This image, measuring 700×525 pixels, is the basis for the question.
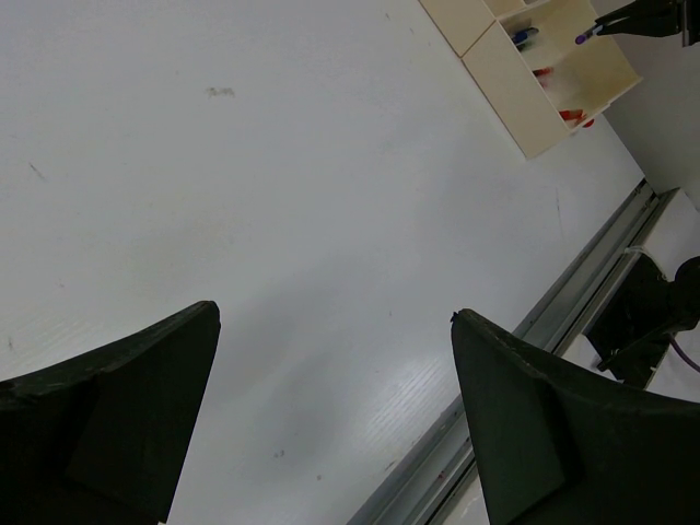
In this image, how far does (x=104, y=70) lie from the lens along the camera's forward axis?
1.229ft

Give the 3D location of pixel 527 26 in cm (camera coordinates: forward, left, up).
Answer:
(64.9, -27.1, 36.6)

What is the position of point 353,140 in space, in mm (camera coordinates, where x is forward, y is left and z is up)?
(467, -4, 137)

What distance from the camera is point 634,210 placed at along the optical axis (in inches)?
26.48

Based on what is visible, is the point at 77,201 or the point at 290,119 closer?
the point at 77,201

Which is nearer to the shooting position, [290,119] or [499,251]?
[290,119]

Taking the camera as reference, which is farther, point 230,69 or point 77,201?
point 230,69

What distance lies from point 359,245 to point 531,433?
0.36m

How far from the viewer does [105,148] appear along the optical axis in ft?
1.17

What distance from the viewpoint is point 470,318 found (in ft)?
0.42

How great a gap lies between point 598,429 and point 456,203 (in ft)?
1.52

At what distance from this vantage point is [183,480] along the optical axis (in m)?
0.32

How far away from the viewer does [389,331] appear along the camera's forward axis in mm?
423

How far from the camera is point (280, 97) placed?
443mm

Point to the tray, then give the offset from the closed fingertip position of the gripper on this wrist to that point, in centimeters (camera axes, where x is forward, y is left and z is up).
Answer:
(514, 98), offset (40.1, -21.8, 23.3)

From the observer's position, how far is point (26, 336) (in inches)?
11.85

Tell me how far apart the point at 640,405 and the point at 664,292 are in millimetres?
579

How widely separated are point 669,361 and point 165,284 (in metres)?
0.66
